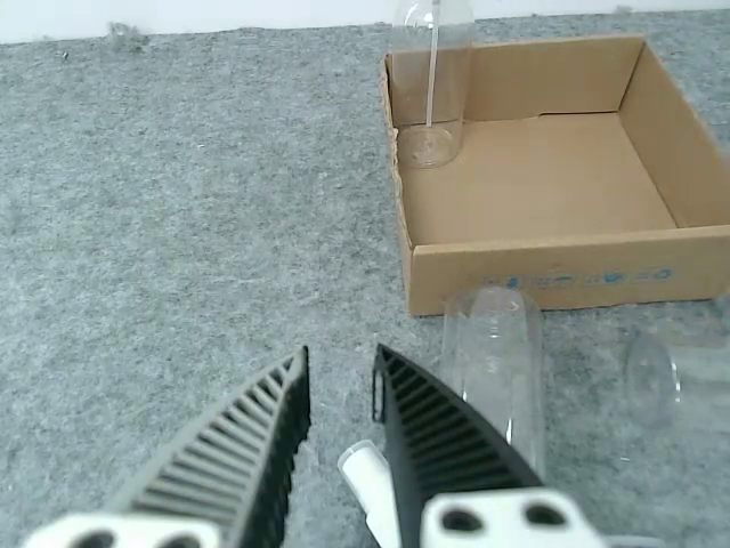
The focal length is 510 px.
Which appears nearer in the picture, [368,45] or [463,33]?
[463,33]

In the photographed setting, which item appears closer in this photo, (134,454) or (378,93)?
(134,454)

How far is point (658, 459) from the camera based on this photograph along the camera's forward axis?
21.4 cm

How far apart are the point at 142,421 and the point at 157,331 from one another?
0.05 meters

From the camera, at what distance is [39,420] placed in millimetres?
233

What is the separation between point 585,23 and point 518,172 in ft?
0.63

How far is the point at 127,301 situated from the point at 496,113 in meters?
0.25

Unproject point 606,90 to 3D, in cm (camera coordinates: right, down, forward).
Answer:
(15.3, -11.7, 32.5)

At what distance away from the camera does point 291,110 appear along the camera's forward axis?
360 millimetres

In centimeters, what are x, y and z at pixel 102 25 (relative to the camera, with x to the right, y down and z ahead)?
(-21.3, -20.5, 42.1)

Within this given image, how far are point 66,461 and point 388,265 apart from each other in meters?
0.17

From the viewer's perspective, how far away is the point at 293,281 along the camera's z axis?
0.895ft

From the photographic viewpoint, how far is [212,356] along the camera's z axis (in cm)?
24.9

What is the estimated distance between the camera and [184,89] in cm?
38.0

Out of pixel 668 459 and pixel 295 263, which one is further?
pixel 295 263

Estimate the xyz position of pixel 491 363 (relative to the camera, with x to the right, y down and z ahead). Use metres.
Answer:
(0.053, 0.036, 0.214)

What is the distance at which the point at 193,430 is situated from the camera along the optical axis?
0.310 feet

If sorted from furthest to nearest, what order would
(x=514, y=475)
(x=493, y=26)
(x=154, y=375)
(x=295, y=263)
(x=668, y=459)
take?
(x=493, y=26)
(x=295, y=263)
(x=154, y=375)
(x=668, y=459)
(x=514, y=475)

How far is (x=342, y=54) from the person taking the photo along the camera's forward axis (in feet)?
1.31

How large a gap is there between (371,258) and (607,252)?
117mm

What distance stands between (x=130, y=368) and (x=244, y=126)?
0.18 m

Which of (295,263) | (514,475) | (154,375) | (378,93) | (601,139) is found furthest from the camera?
(378,93)

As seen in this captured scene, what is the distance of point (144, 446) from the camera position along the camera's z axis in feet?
0.74
